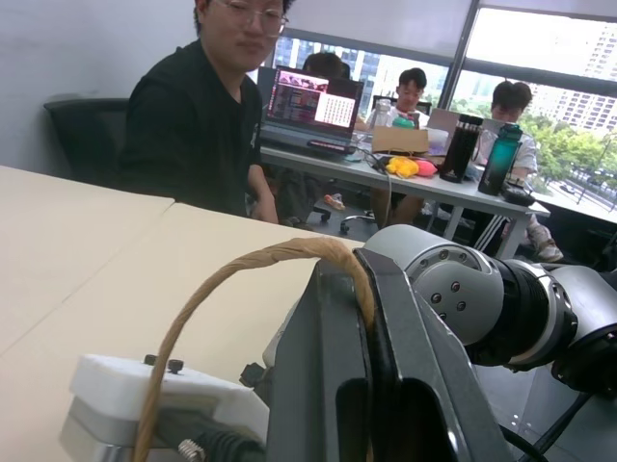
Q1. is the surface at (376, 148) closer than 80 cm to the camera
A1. nope

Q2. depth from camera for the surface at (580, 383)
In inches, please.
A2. 9.7 in

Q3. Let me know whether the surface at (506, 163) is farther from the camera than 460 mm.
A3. yep

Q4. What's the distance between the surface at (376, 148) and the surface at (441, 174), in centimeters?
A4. 21.0 cm

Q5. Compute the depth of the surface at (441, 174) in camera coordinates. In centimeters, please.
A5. 114.1 cm

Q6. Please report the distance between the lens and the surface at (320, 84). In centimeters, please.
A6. 129.2 cm

